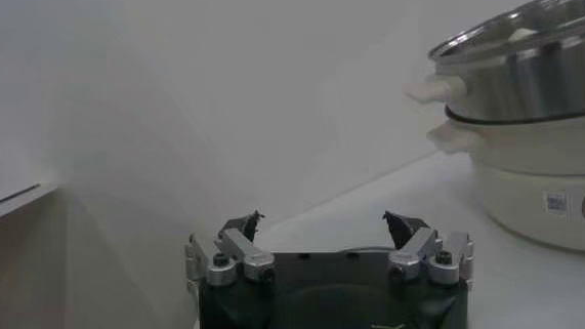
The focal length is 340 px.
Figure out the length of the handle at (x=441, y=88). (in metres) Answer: 0.063 metres
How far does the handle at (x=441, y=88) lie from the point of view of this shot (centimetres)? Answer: 33.6 centimetres
